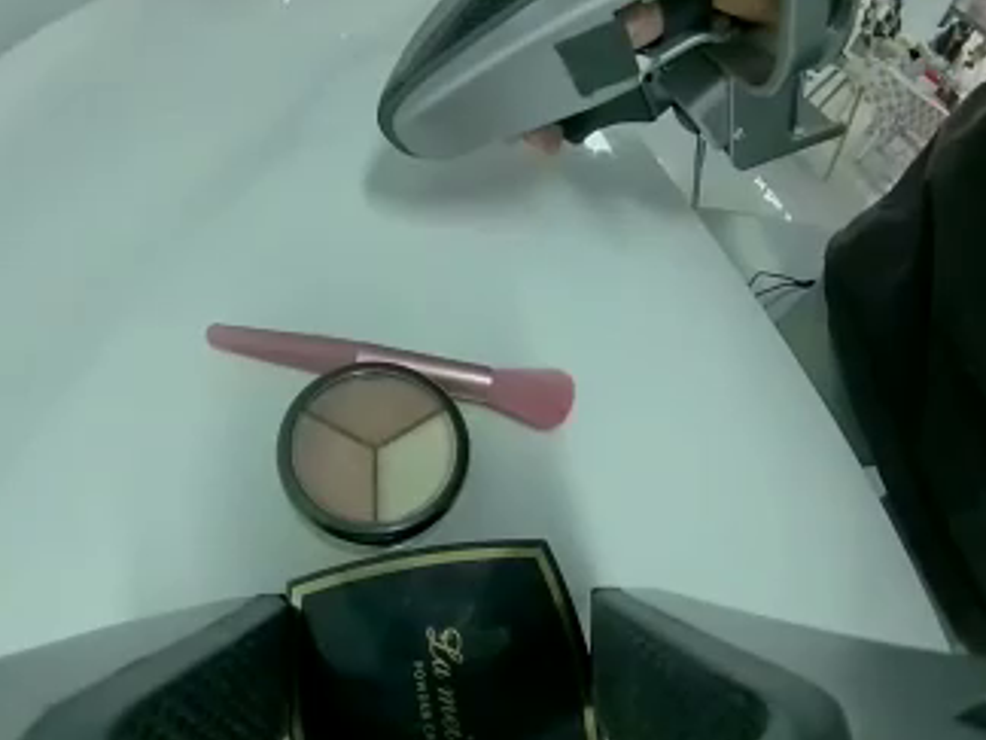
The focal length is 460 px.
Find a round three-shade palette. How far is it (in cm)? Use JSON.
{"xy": [375, 452], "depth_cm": 11.3}
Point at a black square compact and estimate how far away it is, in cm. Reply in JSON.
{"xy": [445, 695], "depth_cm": 8.2}
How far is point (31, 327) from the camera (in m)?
0.136
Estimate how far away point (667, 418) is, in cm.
14.7
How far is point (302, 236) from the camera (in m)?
0.170
